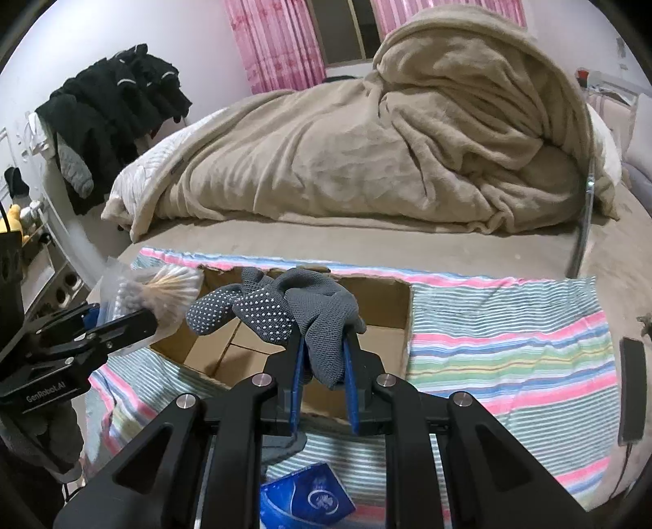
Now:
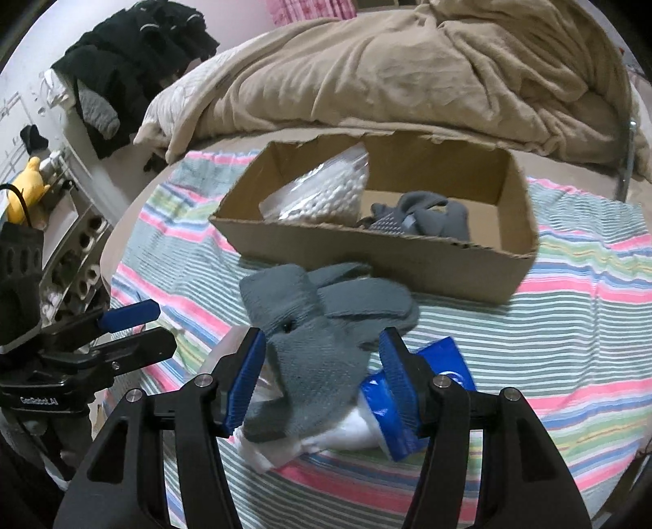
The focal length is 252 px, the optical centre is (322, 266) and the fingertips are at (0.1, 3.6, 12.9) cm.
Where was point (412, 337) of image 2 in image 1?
[298, 458]
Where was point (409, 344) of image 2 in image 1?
[295, 462]
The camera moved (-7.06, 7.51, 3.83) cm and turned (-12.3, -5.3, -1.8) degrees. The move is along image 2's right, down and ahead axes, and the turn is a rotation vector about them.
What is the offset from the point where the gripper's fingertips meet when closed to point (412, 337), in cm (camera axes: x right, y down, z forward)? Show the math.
In image 1: (298, 458)
Lens distortion: too large to triangulate
Depth by eye ~ 16.5 cm
Right of the camera ~ 6.4 cm
Down from the camera ~ 5.0 cm
From the fingertips = (right, down, depth) - fingertips = (6.4, 5.0, 16.5) - (0.1, 3.6, 12.9) = (6.3, 1.4, 3.6) cm
If I closed now, would that point be between the fingertips? no
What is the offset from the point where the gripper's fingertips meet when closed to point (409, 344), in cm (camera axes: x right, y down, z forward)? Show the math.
In image 1: (295, 462)
Lens distortion: too large to triangulate
Depth by eye ~ 16.3 cm
Right of the camera ~ 6.1 cm
Down from the camera ~ 5.4 cm
From the fingertips = (right, down, depth) - fingertips = (6.1, 5.4, 16.3) - (0.1, 3.6, 12.9) = (6.0, 1.8, 3.4) cm
If I closed now, would that point be between the fingertips? no
